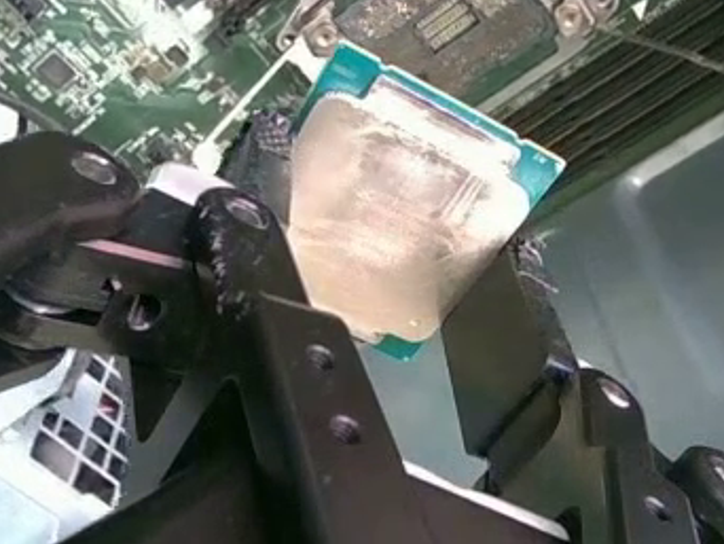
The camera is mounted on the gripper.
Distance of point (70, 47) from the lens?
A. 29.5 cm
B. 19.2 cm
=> A.
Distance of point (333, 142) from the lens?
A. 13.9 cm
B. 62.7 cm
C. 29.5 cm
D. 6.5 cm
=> A.
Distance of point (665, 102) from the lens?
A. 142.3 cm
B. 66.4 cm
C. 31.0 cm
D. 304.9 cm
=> C.
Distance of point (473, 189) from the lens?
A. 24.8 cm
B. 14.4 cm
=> B.
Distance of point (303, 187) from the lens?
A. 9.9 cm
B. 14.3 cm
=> B.
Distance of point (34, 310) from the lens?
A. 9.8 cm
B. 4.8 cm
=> A.
